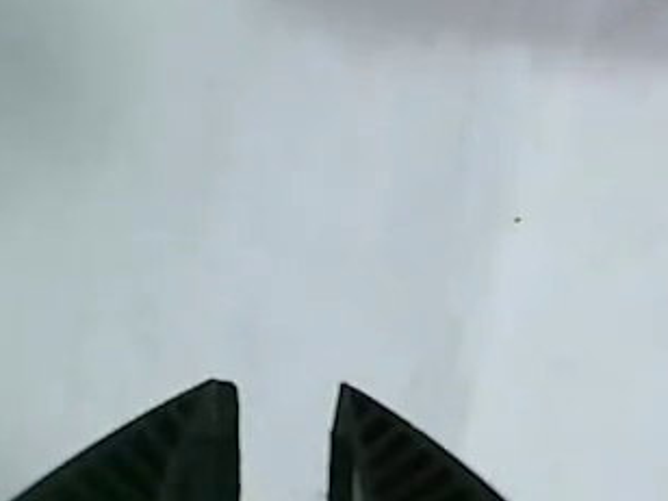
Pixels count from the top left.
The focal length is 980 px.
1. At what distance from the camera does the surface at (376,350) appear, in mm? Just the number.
207
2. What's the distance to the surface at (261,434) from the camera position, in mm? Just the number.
208
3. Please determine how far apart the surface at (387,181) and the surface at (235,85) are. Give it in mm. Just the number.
36
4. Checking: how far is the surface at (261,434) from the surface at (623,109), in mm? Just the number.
101
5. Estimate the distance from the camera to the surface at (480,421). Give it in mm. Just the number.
212
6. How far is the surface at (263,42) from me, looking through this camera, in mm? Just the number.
192
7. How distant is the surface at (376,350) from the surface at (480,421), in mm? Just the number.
28
